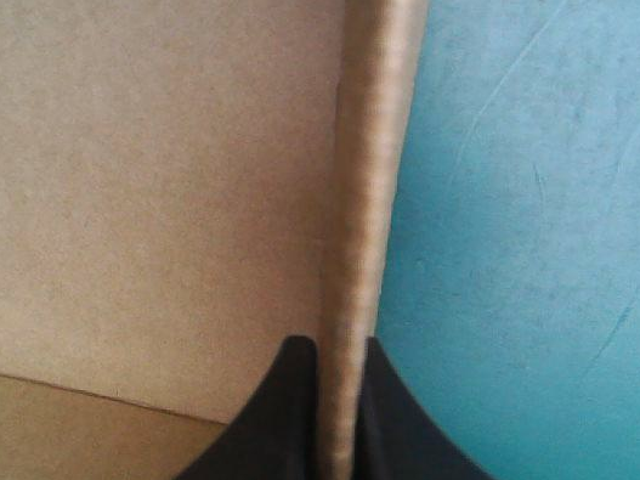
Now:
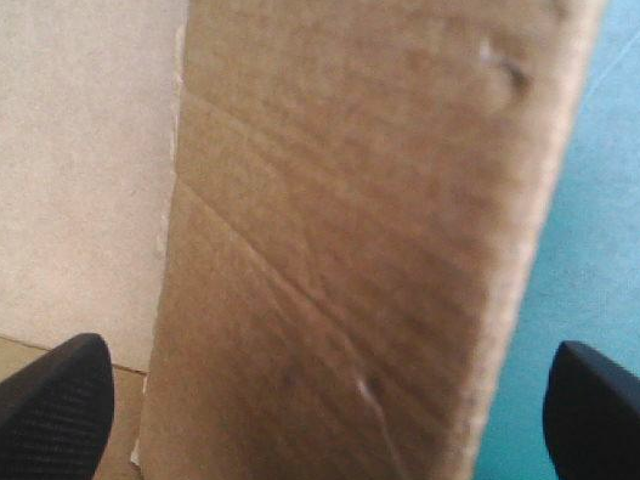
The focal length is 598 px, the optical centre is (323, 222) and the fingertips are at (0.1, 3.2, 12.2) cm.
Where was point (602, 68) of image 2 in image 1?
[480, 107]
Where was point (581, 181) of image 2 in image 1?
[473, 198]
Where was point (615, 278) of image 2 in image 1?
[511, 276]
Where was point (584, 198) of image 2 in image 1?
[478, 211]
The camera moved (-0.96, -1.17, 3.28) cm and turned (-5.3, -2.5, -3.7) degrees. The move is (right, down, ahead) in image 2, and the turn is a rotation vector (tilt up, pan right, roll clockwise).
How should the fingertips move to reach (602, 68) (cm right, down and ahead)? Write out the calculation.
Match in image 1: (480, 107)
Lens distortion: small
With the camera's turn undone = (480, 107) rotated by (5.3, 2.5, 3.7) degrees = (521, 58)
Parallax in x = 521 - 602 = -81 px
Pixels from centre = 521 - 323 = 198 px
Depth = (focal length * move right - pixels from centre * move ahead) / parallax = (598 * (-0.96) - 198 * 3.28) / (-81) = (-574.08 - 649.44) / (-81) = -1223.52 / (-81) = 15.1 cm
Right of the camera = (x - centre x) * depth / focal length = (602 - 323) * 15.1 / 598 = 7.0 cm
Down from the camera = (y - centre y) * depth / focal length = (68 - 222) * 15.1 / 598 = -3.9 cm
From the fingertips = (right, down, depth) - fingertips = (7.0, -3.9, 15.1) - (0.1, 3.2, 12.2) = (6.9, -7.1, 2.9) cm
If I closed now, would that point be between the fingertips? no
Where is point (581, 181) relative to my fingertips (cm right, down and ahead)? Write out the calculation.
Match in image 1: (473, 198)
Lens distortion: small
With the camera's turn undone = (473, 198) rotated by (5.3, 2.5, 3.7) degrees = (505, 152)
Parallax in x = 505 - 581 = -76 px
Pixels from centre = 505 - 323 = 182 px
Depth = (focal length * move right - pixels from centre * move ahead) / parallax = (598 * (-0.96) - 182 * 3.28) / (-76) = (-574.08 - 596.96) / (-76) = -1171.04 / (-76) = 15.4 cm
Right of the camera = (x - centre x) * depth / focal length = (581 - 323) * 15.4 / 598 = 6.6 cm
Down from the camera = (y - centre y) * depth / focal length = (181 - 222) * 15.4 / 598 = -1.1 cm
From the fingertips = (right, down, depth) - fingertips = (6.6, -1.1, 15.4) - (0.1, 3.2, 12.2) = (6.5, -4.3, 3.2) cm
If I closed now, would that point be between the fingertips? no
